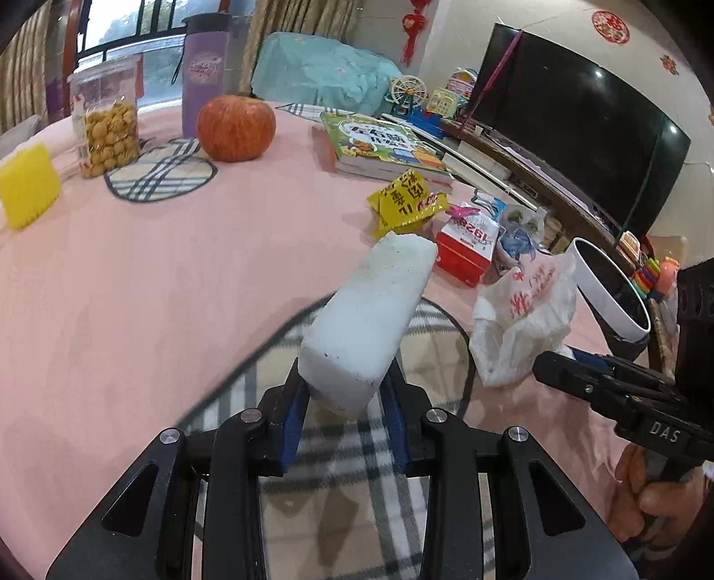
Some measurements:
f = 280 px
**Please tell me the depth of the yellow wrapper at <408, 203> as seen from the camera. A rough figure will do.**
approx. 21 cm

**The spot at pixel <262, 302> is how far from the camera? A rough figure will do.**
approx. 15 cm

**Q: distance between the spot at pixel <179, 177> and the yellow wrapper at <408, 203>? A rough figure will do.**
approx. 22 cm

